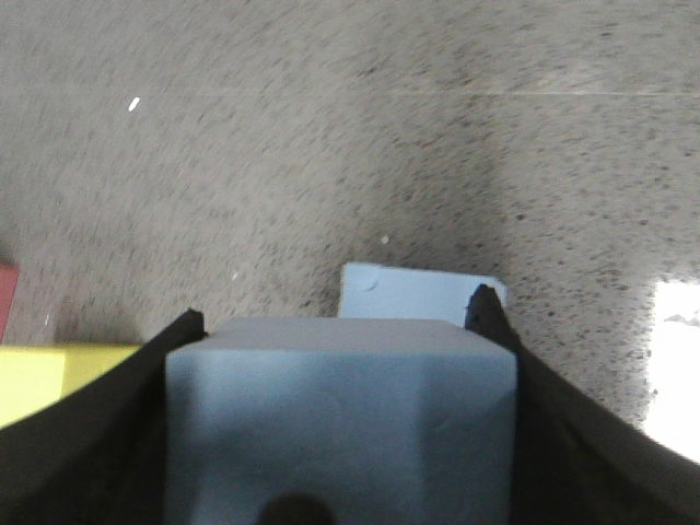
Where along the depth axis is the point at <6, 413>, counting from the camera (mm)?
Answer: Depth: 277 millimeters.
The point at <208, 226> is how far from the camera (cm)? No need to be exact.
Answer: 32 centimeters or so.
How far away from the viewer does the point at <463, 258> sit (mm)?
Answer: That's 264 millimeters.
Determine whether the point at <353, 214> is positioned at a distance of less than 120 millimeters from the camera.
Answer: No
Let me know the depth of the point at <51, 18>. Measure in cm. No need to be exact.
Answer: 41 centimeters or so.
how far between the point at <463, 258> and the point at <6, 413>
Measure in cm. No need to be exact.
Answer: That's roughly 25 centimeters.
